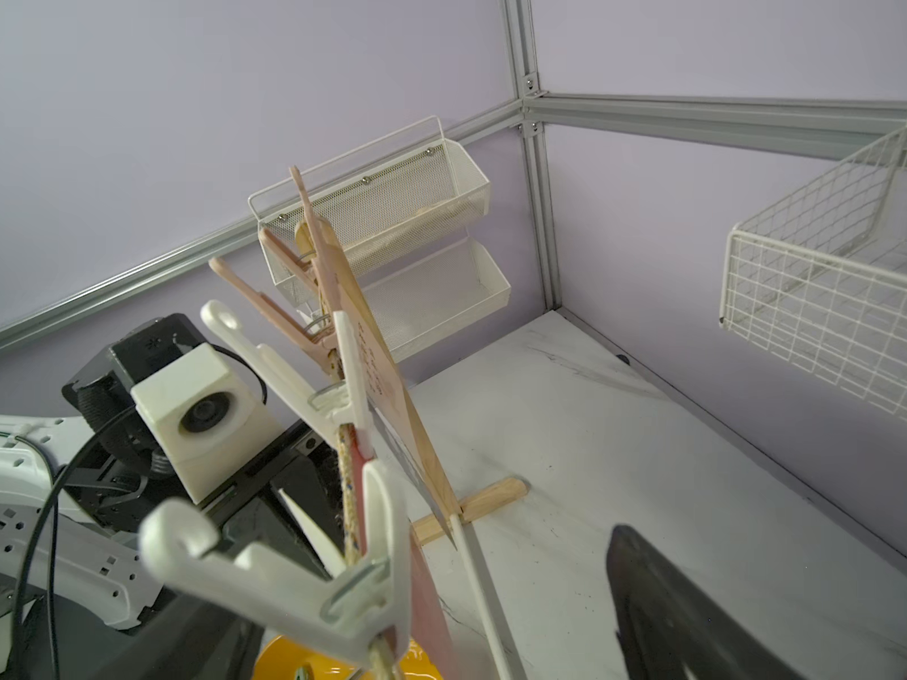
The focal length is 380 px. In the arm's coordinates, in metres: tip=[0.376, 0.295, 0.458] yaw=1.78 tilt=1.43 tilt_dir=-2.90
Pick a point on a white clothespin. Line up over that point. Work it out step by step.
White clothespin: at (332, 615)
Spot straight below the gripper: below the picture
Gap right in the picture ≈ -0.018 m
Gap up in the picture ≈ -0.017 m (measured in the arm's xy plane; from this camera angle, the point appears above the landing spot)
Picture right, in the arm's axes = (cos(yaw), sin(yaw)) = (cos(1.78), sin(1.78)) = (-0.208, 0.978)
Picture up, in the arm's axes = (-sin(yaw), cos(yaw)) = (-0.978, -0.208)
Move = gap right × picture right + gap up × picture up = -0.018 × (-0.208, 0.978) + (-0.017) × (-0.978, -0.208) = (0.020, -0.014) m
Target = tip + move = (0.376, 0.295) + (0.020, -0.014) = (0.396, 0.281) m
Length of the move = √(0.020² + (-0.014)²) = 0.024 m
Lined up before moving (within 0.02 m)? 0.024 ≥ 0.02, so no
